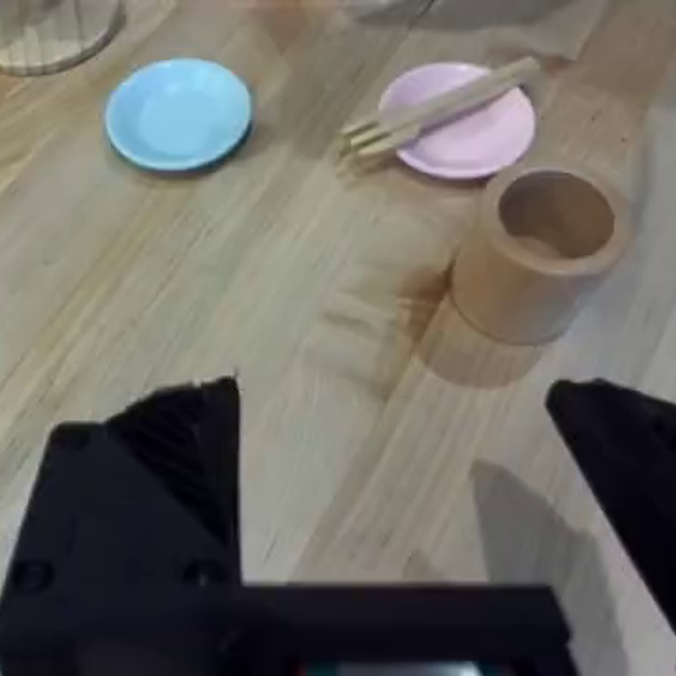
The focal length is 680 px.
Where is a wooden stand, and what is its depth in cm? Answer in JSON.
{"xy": [528, 278], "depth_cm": 26.6}
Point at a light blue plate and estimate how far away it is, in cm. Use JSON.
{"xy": [177, 113], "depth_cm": 37.9}
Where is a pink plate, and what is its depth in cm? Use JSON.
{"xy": [474, 147], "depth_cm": 35.4}
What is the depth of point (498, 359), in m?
0.306
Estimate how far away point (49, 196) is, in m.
0.363
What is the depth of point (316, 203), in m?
0.350
